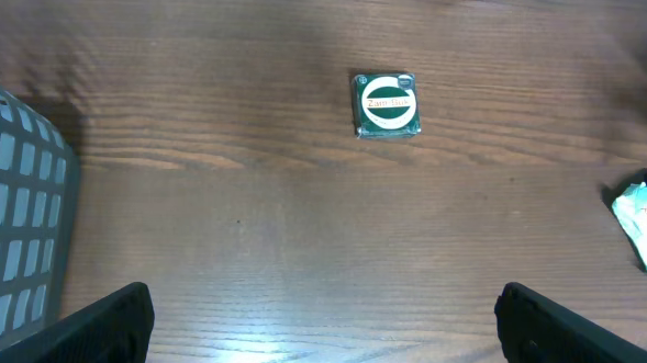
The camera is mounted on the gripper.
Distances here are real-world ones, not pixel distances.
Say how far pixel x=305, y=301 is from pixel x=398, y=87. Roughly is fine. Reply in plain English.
About 23cm.

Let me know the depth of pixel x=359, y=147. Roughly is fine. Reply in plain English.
Maybe 38cm.

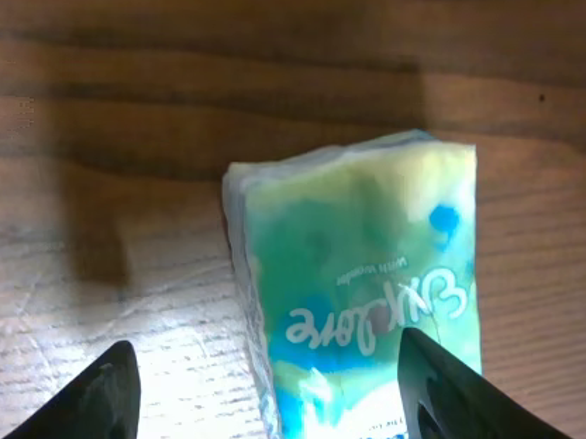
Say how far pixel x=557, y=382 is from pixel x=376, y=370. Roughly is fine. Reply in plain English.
About 9cm.

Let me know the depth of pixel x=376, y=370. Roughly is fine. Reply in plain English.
Maybe 10cm.

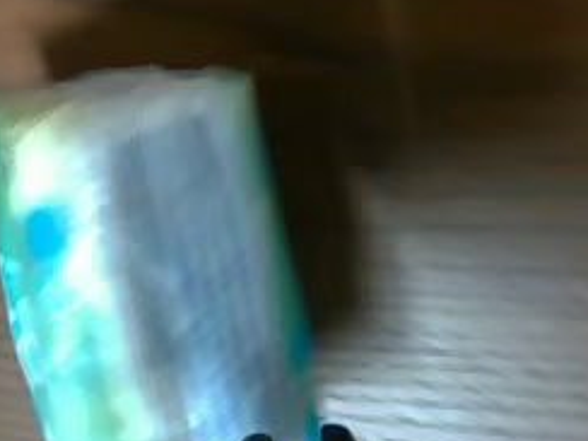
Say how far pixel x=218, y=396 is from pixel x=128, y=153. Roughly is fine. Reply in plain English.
About 4cm.

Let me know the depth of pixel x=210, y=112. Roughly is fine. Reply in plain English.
Maybe 11cm.

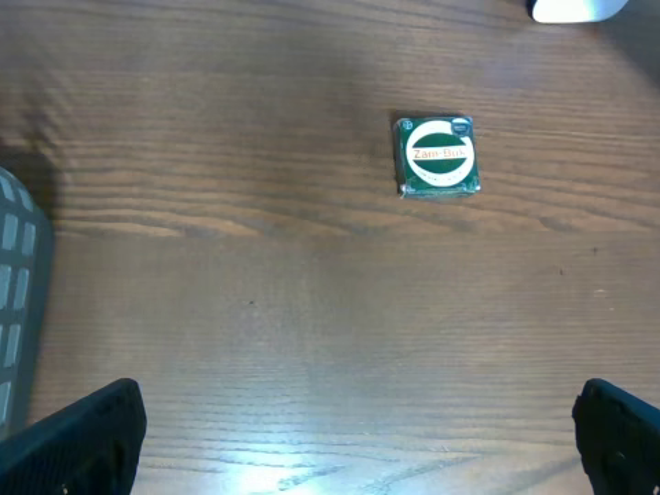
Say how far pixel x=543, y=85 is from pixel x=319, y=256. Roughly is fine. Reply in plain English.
About 26cm.

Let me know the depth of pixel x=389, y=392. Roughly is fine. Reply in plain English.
Maybe 35cm.

